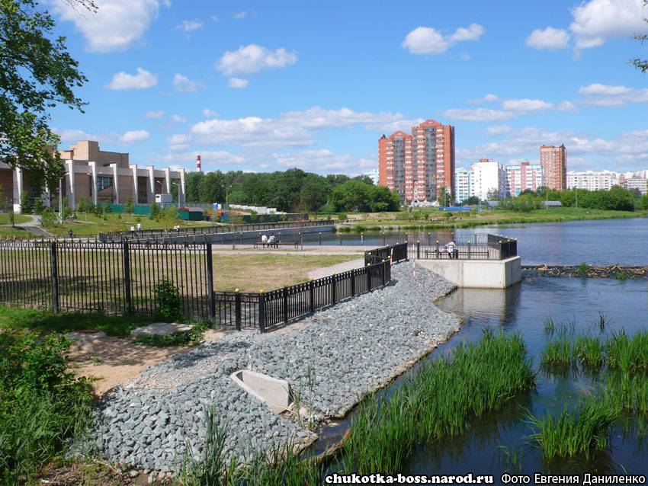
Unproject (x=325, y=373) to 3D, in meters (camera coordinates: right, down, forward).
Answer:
(0.02, 2.72, 11.15)

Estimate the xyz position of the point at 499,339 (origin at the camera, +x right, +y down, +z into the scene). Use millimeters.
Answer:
(4137, 2270, 12602)

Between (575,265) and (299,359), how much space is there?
97.6 feet

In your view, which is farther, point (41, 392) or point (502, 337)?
point (502, 337)

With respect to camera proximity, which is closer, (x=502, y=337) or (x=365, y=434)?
(x=365, y=434)

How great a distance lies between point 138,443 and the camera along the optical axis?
309 inches

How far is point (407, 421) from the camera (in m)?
8.76

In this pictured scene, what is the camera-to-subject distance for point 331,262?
29672 millimetres

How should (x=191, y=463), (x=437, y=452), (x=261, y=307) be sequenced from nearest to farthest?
(x=191, y=463) → (x=437, y=452) → (x=261, y=307)

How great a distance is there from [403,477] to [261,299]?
6285 millimetres

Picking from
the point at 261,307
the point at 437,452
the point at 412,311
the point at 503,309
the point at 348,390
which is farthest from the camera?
the point at 503,309

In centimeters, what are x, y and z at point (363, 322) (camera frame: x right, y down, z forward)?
(112, 228, 1530)

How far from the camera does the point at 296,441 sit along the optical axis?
8656 mm

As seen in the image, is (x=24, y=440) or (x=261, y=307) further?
(x=261, y=307)

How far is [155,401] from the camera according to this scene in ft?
28.5

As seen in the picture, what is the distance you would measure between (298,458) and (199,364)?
312 centimetres

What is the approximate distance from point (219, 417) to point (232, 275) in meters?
16.7

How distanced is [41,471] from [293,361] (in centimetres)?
506

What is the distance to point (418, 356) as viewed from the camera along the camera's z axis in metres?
14.2

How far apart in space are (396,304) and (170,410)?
11203 mm

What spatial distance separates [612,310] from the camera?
21062mm

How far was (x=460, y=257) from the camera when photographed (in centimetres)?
2966

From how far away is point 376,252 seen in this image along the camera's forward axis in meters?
25.3
